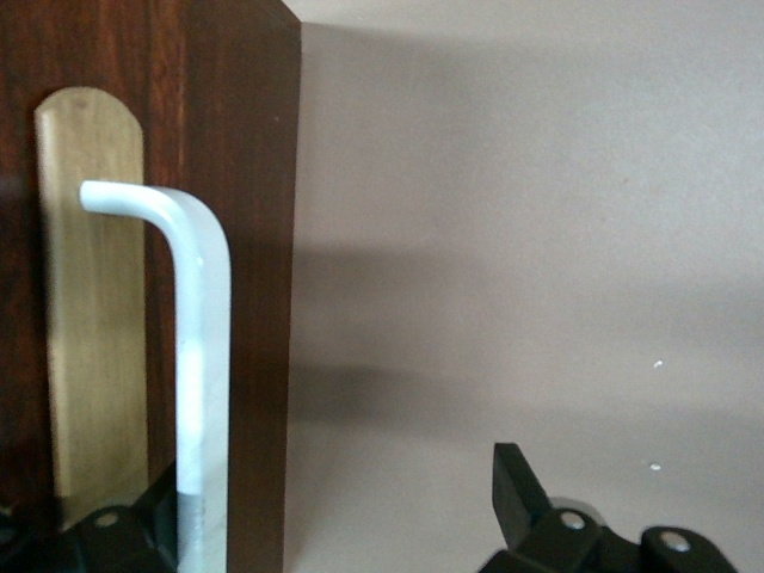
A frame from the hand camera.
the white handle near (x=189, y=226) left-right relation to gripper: Left.
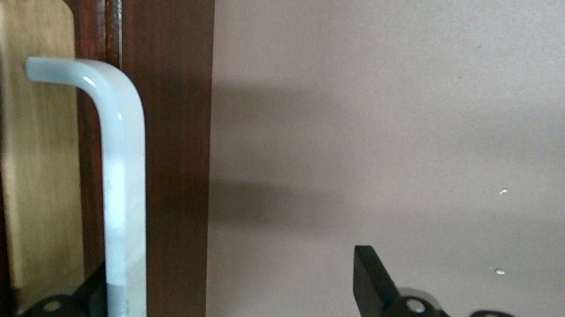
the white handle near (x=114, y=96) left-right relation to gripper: Left.
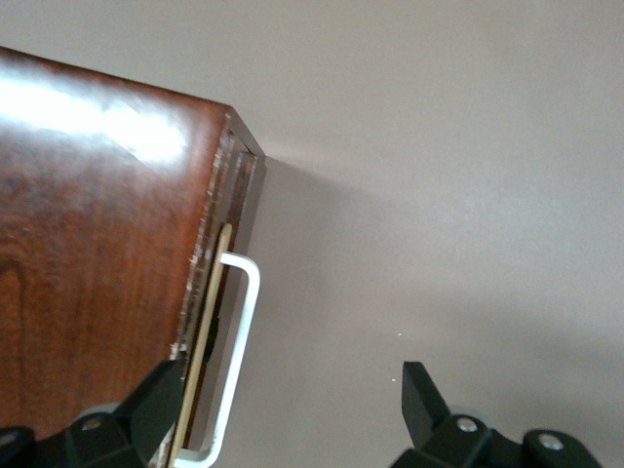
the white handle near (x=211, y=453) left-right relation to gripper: Left.
